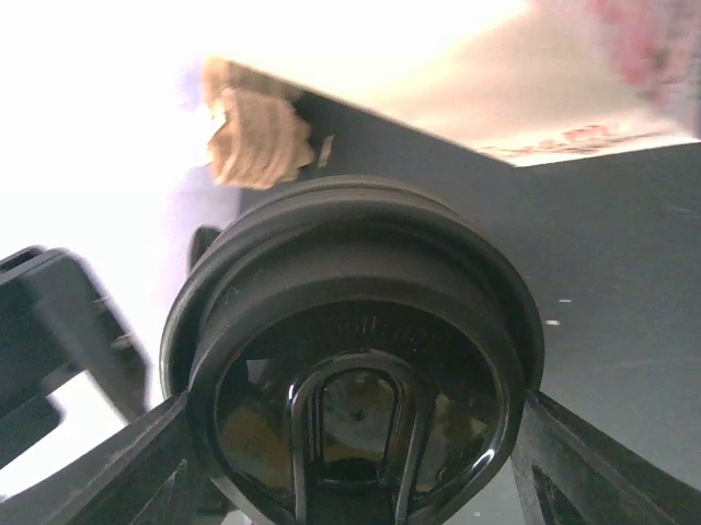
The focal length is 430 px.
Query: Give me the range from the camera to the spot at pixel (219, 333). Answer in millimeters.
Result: about 79 mm
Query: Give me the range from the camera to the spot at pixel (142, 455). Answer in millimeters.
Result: about 66 mm
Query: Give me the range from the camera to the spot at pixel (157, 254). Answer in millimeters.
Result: about 777 mm
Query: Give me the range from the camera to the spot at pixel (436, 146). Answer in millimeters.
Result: about 395 mm
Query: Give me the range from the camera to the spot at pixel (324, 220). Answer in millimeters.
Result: about 85 mm
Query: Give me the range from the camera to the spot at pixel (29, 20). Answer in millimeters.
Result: about 634 mm
